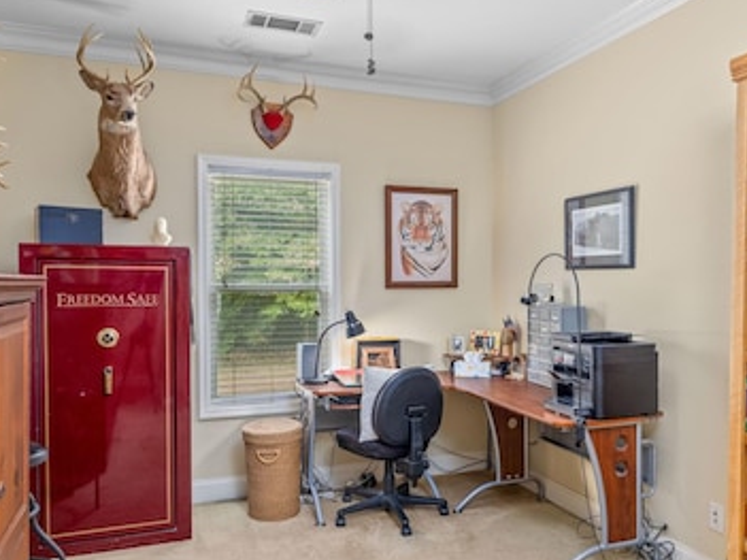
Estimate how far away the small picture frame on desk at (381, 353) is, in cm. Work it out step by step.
Endpoints: (356, 353), (400, 353)
Real span: about 29.3 cm
Span in pixels = 400 - 356 = 44 px
Focal length: about 650 px
Depth = focal length * real span / span in pixels = 650 * 29.3 / 44 = 432.8 cm
